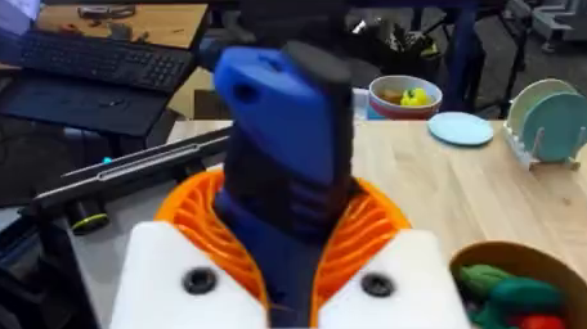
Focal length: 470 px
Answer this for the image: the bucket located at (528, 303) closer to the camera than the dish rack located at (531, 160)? Yes
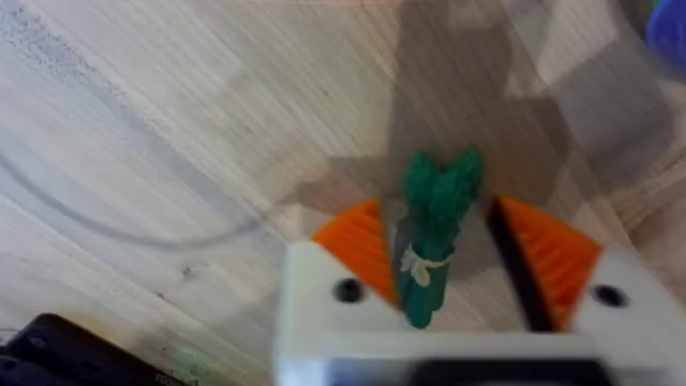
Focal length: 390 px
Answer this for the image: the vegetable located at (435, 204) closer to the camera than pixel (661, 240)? Yes
